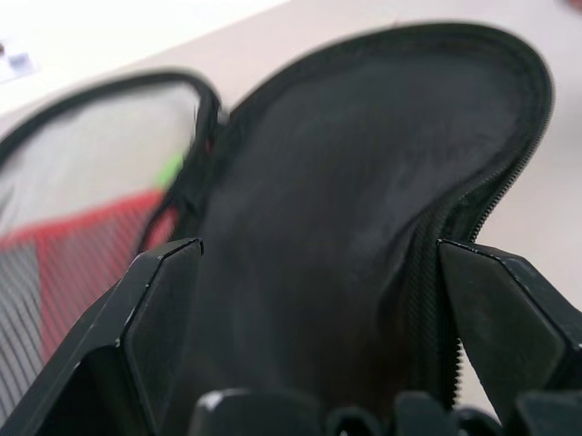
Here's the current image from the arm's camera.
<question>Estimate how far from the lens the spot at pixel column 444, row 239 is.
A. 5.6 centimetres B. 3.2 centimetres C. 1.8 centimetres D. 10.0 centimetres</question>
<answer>D</answer>
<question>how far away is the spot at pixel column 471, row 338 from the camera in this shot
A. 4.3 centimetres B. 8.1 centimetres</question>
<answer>B</answer>
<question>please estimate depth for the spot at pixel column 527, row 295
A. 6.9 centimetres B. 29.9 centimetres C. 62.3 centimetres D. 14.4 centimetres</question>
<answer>A</answer>
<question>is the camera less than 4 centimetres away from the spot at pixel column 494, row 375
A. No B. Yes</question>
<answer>A</answer>
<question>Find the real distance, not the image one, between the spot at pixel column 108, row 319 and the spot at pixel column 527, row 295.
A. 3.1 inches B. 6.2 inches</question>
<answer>A</answer>
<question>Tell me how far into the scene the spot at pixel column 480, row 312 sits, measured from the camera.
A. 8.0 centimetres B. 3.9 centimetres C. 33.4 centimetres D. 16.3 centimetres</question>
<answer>A</answer>
